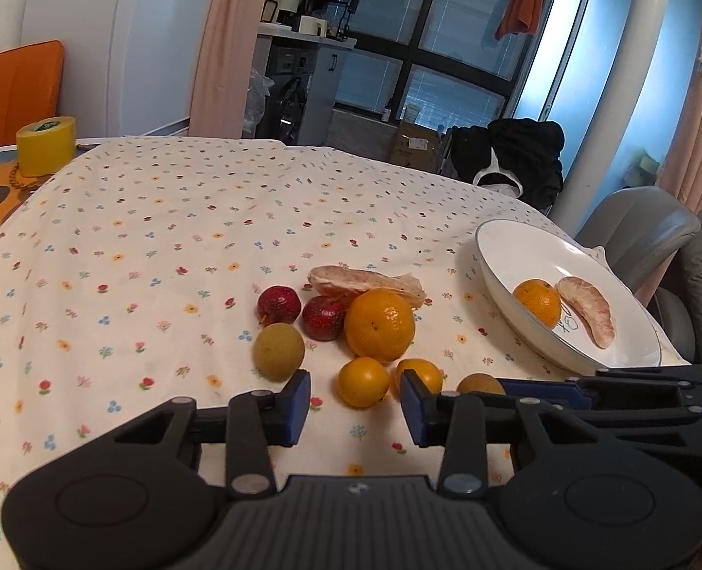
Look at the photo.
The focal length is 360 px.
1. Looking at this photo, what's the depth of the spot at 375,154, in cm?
about 266.7 centimeters
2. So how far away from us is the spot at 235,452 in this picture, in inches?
about 2.7 inches
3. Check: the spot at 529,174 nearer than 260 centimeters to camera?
yes
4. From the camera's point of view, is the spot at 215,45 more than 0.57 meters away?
yes
